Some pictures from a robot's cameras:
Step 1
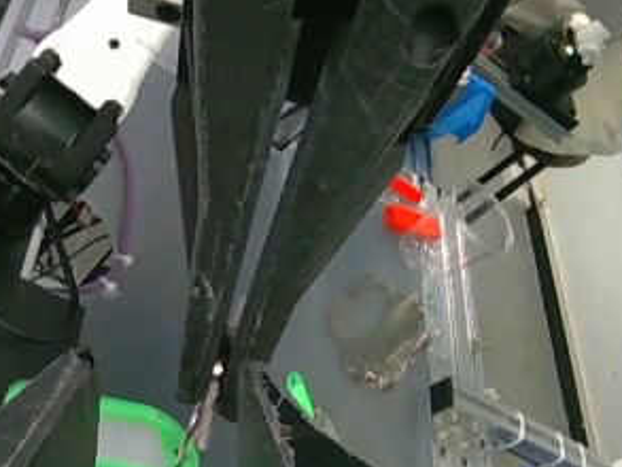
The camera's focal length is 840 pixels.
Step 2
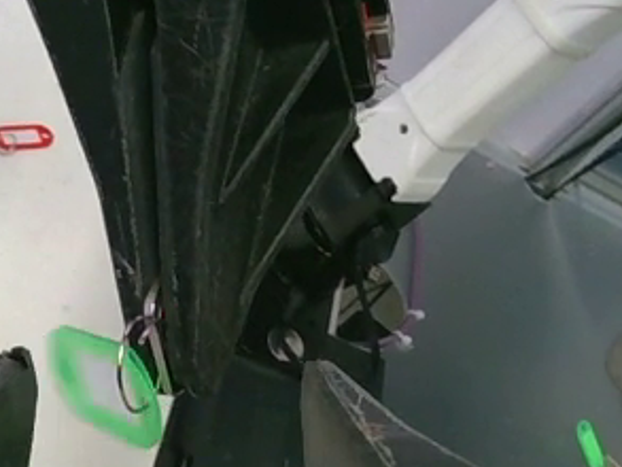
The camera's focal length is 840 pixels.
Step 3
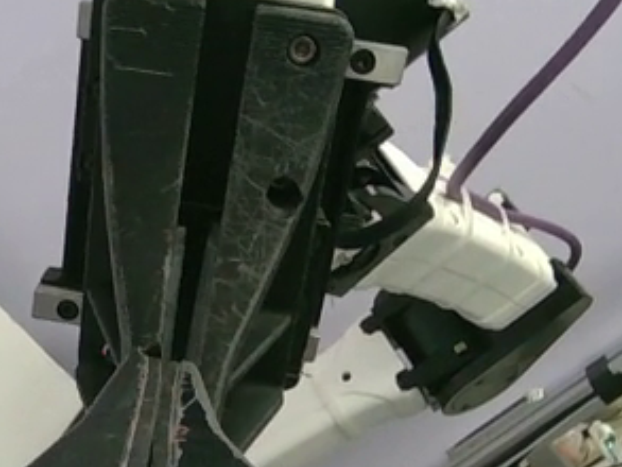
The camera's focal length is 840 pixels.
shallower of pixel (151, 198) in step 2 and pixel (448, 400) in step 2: pixel (151, 198) in step 2
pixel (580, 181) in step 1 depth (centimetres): 303.5
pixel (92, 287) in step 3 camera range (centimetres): 20.5
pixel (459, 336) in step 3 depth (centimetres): 54.1
